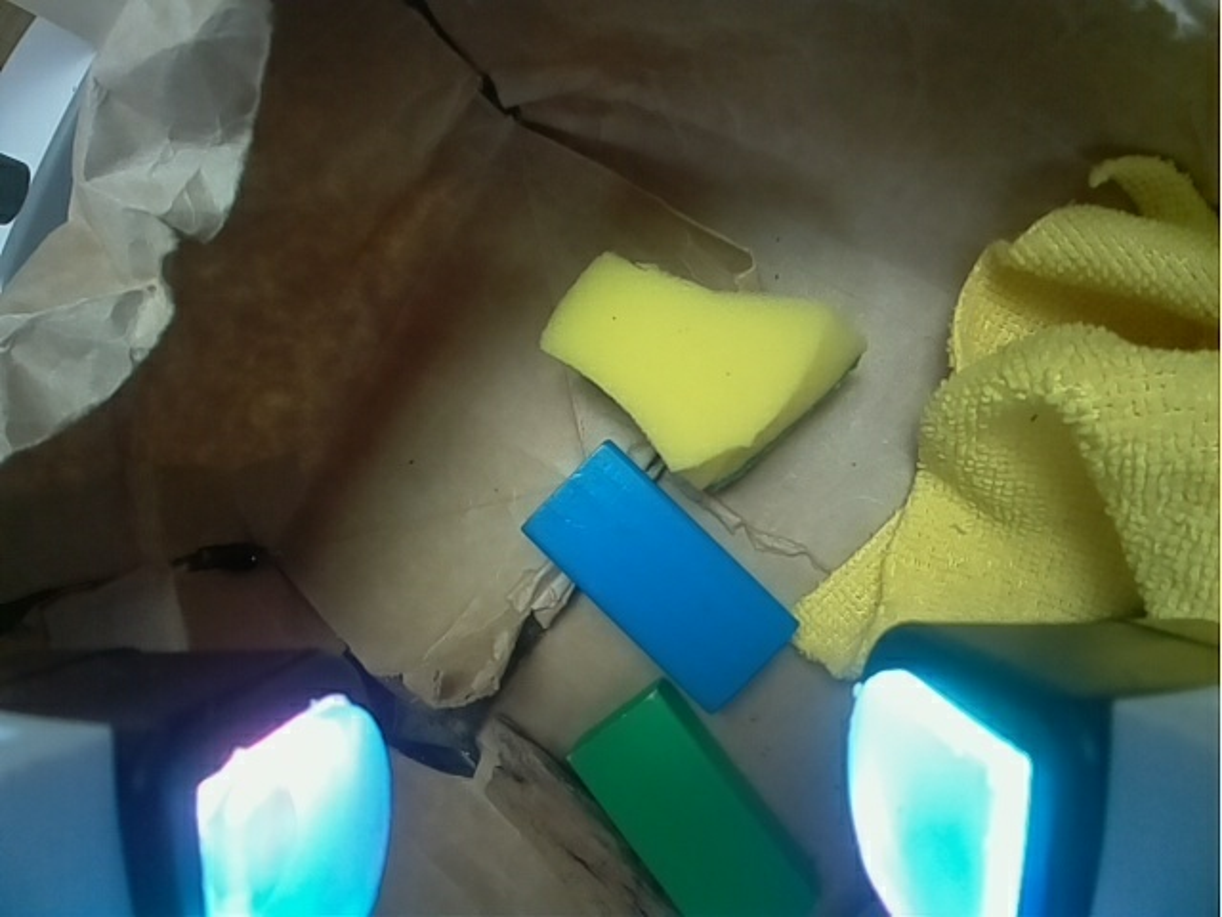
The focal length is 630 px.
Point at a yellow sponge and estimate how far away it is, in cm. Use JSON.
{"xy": [697, 365], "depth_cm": 12.8}
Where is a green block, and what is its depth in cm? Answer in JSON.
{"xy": [692, 805], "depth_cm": 14.4}
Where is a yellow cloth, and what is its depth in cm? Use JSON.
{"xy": [1089, 461], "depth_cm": 10.0}
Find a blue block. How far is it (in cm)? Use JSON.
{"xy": [659, 575], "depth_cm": 14.2}
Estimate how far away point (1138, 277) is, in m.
0.10
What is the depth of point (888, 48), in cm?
11.0
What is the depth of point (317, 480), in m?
0.19
